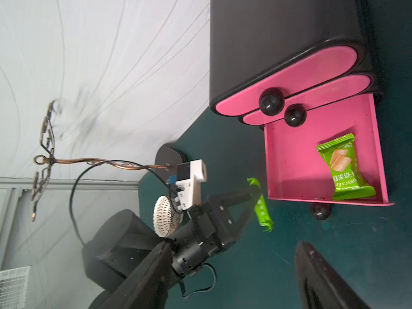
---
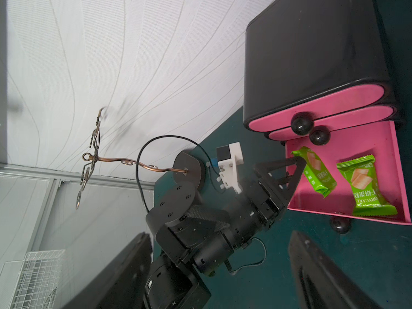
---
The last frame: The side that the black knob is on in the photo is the right.
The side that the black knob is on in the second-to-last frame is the right.
